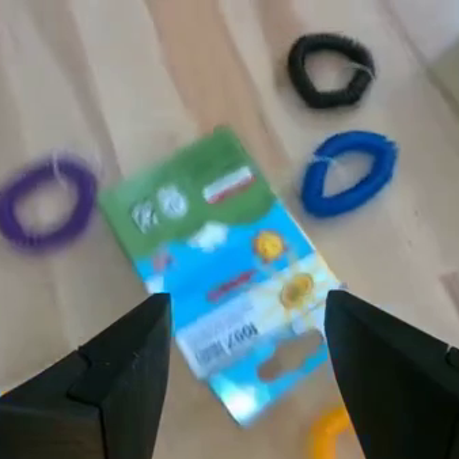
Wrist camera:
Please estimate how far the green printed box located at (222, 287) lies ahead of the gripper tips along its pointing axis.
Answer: 7.4 centimeters
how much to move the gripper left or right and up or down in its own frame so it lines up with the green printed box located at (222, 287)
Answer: Left: 0.8 centimeters and down: 2.8 centimeters
